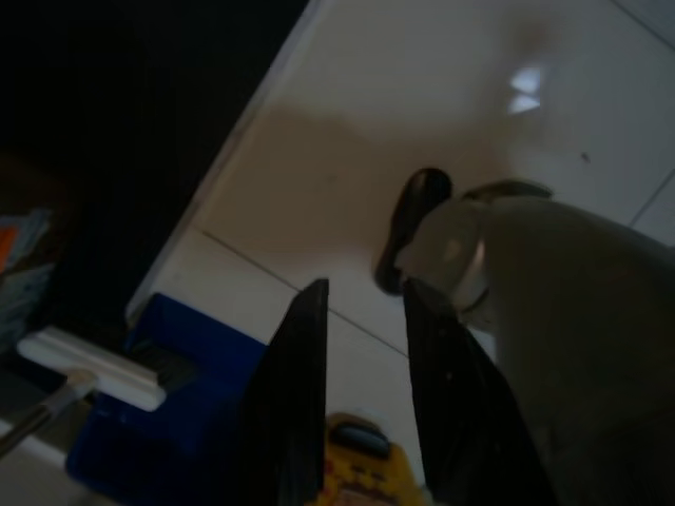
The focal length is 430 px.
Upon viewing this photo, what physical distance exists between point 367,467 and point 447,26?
630 millimetres

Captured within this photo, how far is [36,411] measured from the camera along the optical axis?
48.1 centimetres

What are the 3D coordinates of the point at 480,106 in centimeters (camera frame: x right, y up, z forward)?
(19.5, 20.4, 60.2)

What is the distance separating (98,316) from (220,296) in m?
0.181

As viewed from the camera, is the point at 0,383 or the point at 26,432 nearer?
the point at 26,432

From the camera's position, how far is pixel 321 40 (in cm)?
58.0

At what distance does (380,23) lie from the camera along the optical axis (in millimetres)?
578

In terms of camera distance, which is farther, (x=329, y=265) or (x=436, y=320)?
(x=329, y=265)

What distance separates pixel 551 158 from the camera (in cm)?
62.2

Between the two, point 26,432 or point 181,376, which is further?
point 181,376

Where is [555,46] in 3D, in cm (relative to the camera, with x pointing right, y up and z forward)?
(29.4, 28.2, 58.7)

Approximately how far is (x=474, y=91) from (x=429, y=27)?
10.4 cm

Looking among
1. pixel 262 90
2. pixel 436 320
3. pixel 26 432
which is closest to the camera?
pixel 436 320

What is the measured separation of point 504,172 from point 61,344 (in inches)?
25.48

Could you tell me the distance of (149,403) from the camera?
560mm

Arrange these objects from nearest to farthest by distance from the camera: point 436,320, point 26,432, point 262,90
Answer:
point 436,320, point 26,432, point 262,90

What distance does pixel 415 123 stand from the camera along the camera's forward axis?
1.986 ft

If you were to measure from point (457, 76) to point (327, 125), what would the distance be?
0.192m

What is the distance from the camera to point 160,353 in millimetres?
615

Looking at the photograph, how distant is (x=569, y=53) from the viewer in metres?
0.589

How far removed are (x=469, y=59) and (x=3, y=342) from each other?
2.425 feet

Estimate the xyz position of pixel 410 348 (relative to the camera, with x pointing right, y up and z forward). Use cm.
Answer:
(1.6, -2.2, 9.9)

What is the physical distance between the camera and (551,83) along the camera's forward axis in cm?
59.8
